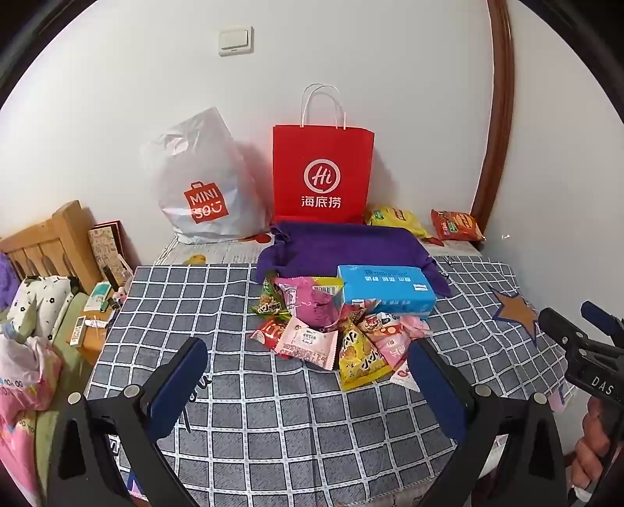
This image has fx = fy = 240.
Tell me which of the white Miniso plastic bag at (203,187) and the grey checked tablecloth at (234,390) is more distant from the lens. The white Miniso plastic bag.
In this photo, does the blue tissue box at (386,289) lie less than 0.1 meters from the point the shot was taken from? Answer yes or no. No.
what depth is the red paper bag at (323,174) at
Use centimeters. 52.0 centimeters.
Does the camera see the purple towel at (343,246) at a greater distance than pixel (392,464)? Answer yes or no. Yes.
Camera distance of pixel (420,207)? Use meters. 0.694 meters.
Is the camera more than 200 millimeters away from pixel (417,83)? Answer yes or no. Yes.
